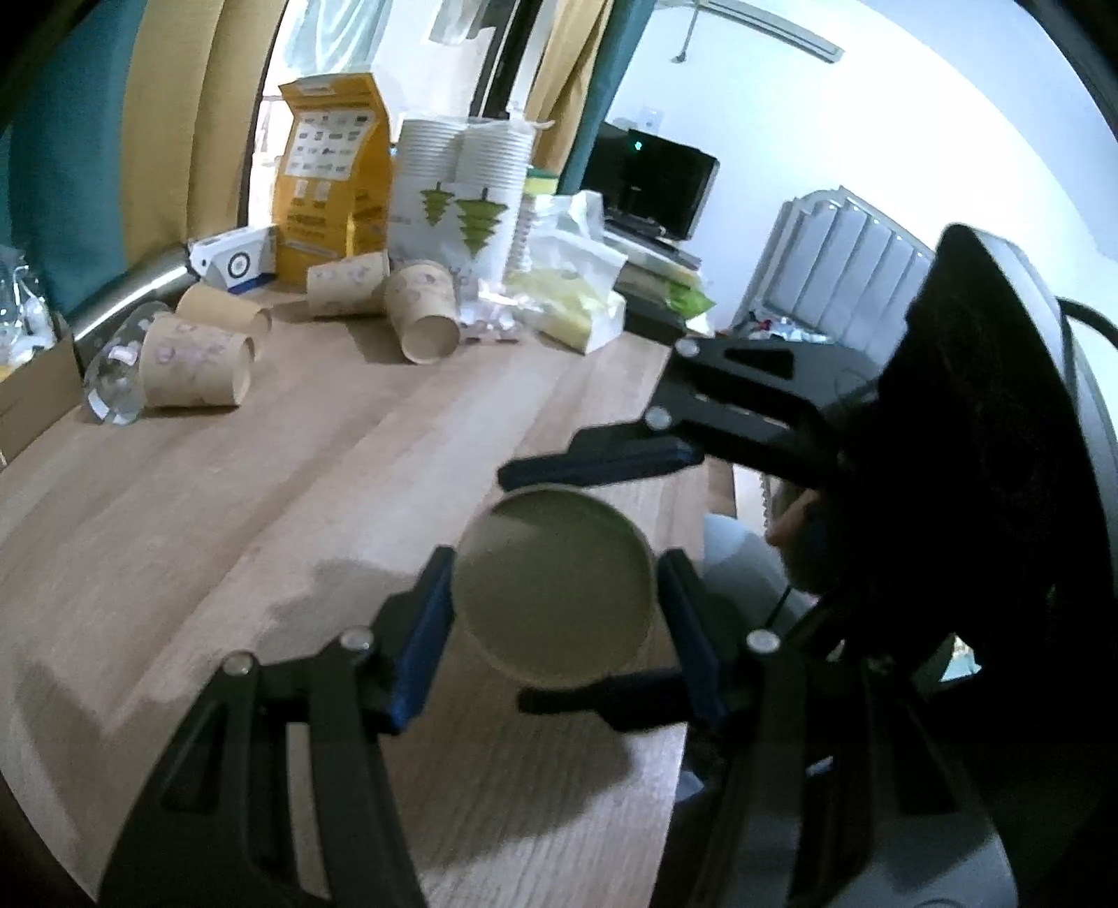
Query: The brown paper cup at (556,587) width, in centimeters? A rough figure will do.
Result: about 5 centimeters
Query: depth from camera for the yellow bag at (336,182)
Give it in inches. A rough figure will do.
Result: about 13 inches
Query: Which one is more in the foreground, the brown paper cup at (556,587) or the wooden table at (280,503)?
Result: the brown paper cup
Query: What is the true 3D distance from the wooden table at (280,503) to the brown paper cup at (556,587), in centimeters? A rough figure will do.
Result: about 19 centimeters
